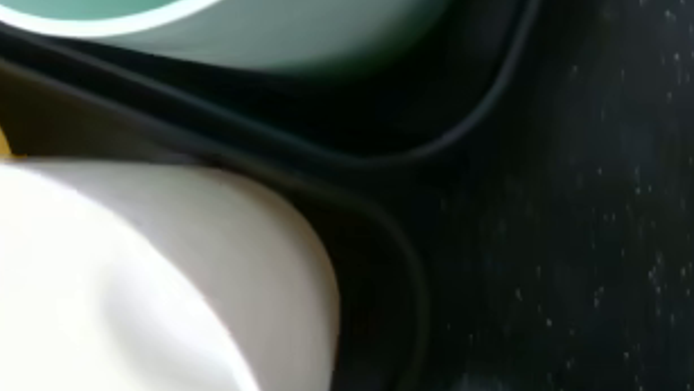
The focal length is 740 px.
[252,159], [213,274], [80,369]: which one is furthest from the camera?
[252,159]

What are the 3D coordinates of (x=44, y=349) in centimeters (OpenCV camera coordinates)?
(-6.0, 3.0, 14.1)

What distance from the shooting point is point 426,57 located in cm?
15.8

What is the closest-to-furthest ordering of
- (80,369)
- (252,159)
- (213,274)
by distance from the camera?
(213,274) < (80,369) < (252,159)

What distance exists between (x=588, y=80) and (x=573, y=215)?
26mm

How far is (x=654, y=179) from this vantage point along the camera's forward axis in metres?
0.147

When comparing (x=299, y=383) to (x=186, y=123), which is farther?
(x=186, y=123)

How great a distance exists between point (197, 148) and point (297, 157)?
23 millimetres

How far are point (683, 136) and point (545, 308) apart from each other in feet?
0.135

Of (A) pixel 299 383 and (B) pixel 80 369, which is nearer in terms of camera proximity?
(A) pixel 299 383

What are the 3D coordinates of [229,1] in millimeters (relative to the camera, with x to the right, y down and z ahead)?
(-14, -22, 87)

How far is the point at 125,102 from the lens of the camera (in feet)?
0.567

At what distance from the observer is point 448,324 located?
6.12 inches

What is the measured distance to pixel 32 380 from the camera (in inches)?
5.42

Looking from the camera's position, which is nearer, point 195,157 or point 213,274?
point 213,274

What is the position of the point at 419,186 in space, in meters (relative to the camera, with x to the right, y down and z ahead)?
(0.015, -0.002, 0.158)

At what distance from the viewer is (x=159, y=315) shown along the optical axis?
0.152 m

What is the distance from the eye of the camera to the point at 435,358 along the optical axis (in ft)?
0.512

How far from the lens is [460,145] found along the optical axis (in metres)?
0.156

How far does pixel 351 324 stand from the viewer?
0.160 m

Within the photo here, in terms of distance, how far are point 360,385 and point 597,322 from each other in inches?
1.99
